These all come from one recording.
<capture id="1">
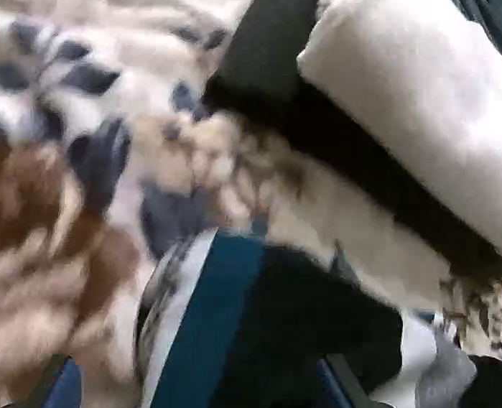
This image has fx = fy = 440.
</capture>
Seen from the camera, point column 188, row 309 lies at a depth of 136 millimeters.
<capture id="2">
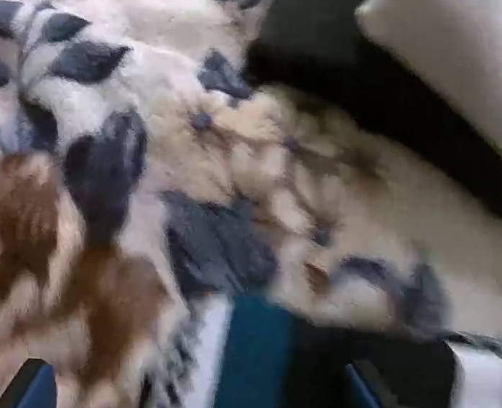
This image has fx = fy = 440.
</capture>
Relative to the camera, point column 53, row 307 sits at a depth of 116 millimeters.
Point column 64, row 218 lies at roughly 127 millimeters from the camera.
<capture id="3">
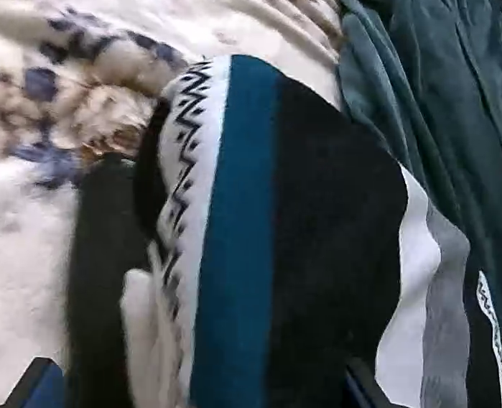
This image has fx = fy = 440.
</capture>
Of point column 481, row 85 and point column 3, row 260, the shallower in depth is point column 3, row 260.
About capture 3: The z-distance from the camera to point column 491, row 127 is 401 millimeters.
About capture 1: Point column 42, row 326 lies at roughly 142 millimeters from the camera.
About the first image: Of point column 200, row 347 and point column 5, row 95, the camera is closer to point column 200, row 347.
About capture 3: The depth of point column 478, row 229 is 362 millimeters.
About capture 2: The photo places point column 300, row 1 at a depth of 187 millimeters.
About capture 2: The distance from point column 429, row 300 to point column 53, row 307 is 161 millimeters.
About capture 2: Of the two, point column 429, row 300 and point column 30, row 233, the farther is point column 429, row 300.
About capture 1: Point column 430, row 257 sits 309 millimeters from the camera.
